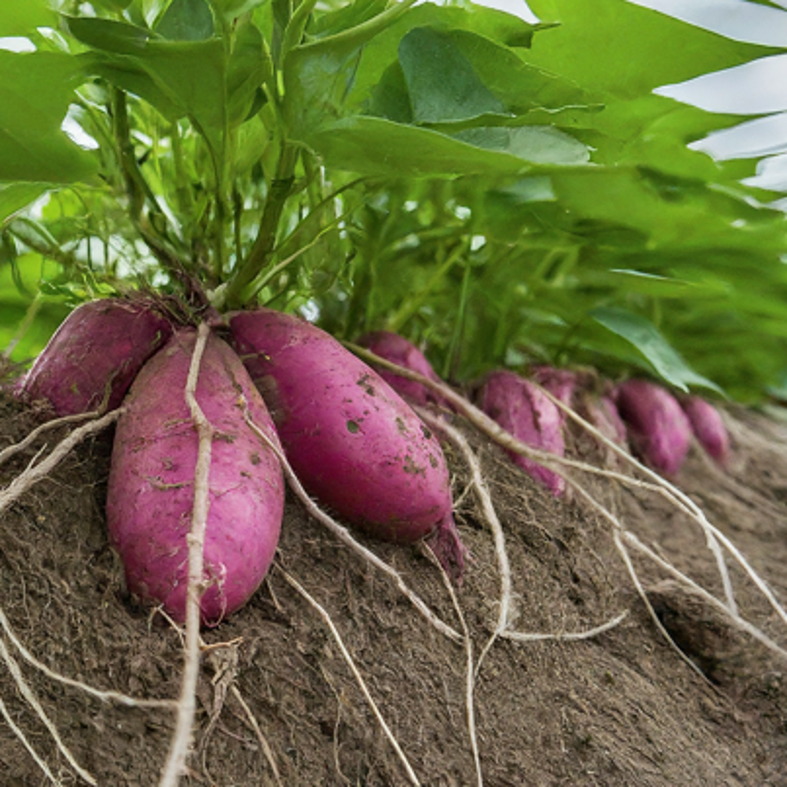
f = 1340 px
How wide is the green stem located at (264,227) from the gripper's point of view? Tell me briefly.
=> Just about 0.9 cm.
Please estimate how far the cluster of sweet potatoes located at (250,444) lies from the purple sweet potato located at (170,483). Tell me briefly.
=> I'd say 4.7 cm.
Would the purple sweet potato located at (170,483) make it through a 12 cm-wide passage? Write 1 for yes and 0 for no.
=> 1
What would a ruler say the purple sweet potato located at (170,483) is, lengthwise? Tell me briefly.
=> About 13.5 cm.
